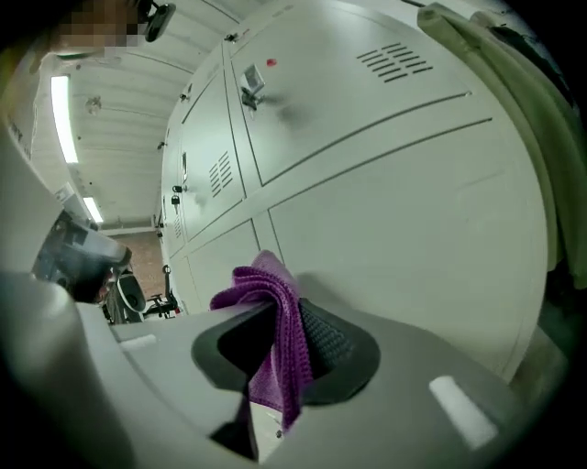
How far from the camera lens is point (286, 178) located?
148mm

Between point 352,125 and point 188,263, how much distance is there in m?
0.462

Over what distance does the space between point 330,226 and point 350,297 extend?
72mm

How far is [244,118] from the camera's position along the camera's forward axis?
18.1 centimetres

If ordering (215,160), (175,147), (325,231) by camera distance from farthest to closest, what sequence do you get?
(175,147), (215,160), (325,231)

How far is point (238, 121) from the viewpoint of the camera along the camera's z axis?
0.188m

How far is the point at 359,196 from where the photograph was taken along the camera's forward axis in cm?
11.1

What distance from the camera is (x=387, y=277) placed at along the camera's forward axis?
0.338 feet

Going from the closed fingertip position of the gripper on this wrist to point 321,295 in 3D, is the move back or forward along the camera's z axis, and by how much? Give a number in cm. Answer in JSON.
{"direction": "forward", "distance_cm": 3.1}

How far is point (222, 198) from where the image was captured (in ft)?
0.711

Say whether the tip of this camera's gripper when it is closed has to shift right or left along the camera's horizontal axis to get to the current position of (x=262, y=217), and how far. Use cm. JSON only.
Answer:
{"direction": "left", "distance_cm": 2.9}

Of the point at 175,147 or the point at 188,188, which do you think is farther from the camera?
the point at 175,147

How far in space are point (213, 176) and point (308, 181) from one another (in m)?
0.199

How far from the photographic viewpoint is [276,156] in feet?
0.503

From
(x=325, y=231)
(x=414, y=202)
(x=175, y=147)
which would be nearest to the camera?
(x=414, y=202)

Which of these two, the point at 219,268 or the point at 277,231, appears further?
the point at 219,268

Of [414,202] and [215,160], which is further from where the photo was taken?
[215,160]

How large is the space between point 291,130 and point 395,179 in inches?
4.84

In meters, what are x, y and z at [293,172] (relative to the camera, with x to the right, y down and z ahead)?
(0.003, -0.065, 0.143)

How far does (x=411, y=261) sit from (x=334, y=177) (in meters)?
0.101

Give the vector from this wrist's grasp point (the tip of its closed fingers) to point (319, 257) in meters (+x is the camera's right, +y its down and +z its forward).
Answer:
(0.035, -0.027, 0.029)

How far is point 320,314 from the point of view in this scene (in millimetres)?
76

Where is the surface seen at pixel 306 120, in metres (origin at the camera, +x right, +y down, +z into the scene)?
(0.017, -0.124, 0.129)

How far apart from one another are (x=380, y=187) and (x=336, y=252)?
0.070m

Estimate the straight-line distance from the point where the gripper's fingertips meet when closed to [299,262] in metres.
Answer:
0.049

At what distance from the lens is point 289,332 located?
0.282ft

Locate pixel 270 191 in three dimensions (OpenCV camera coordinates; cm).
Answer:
(-2.5, -4.9, 16.1)
